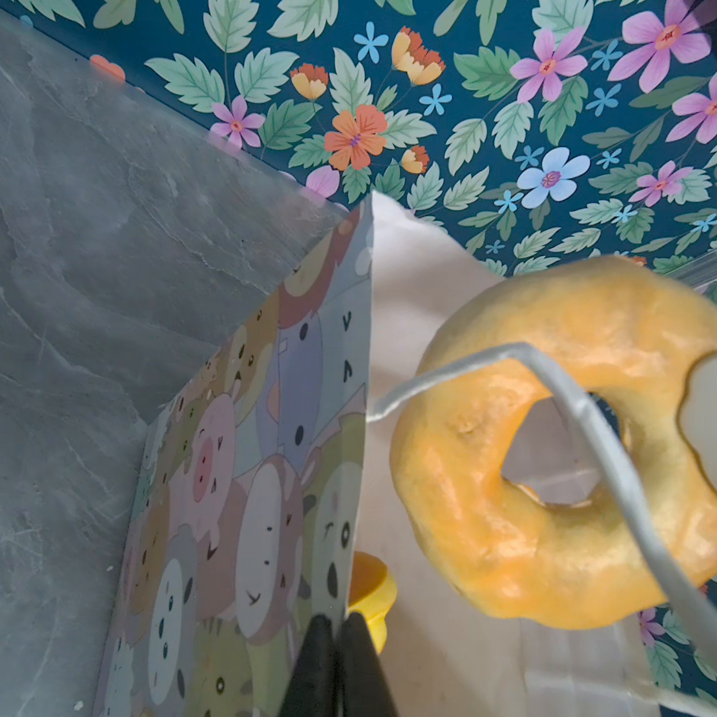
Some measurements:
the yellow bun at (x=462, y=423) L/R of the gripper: Right.
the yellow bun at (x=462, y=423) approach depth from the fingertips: 0.051 m.
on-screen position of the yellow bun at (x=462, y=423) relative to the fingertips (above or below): Above.
